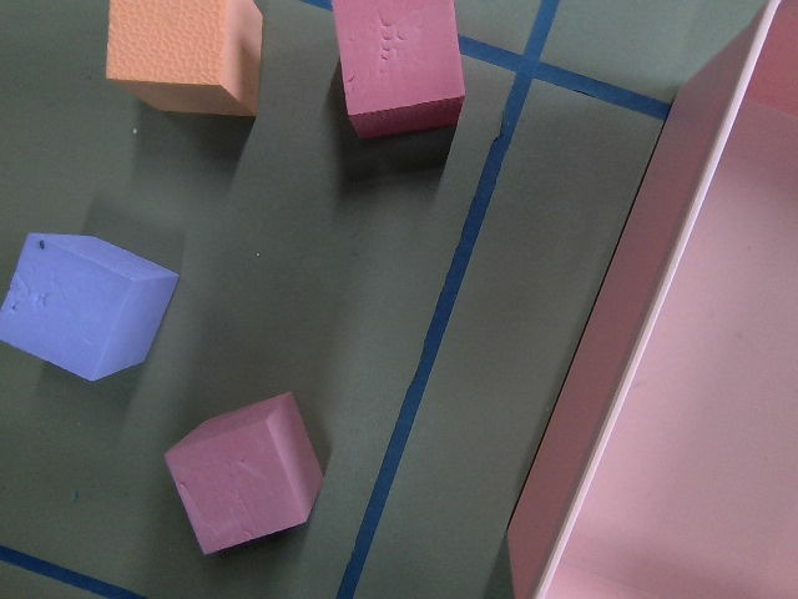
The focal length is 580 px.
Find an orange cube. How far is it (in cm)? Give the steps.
Pixel: (187, 56)
Edge pixels: (107, 49), (259, 58)
Apparent size = sqrt((259 - 107)^2 + (58 - 49)^2) = 152 px
Physical size ≈ 8.0 cm
Depth = focal length * physical size / apparent size = 580 * 8.0 / 152 = 30.5 cm
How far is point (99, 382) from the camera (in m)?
0.36
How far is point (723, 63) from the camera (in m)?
0.27
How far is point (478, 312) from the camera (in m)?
0.35
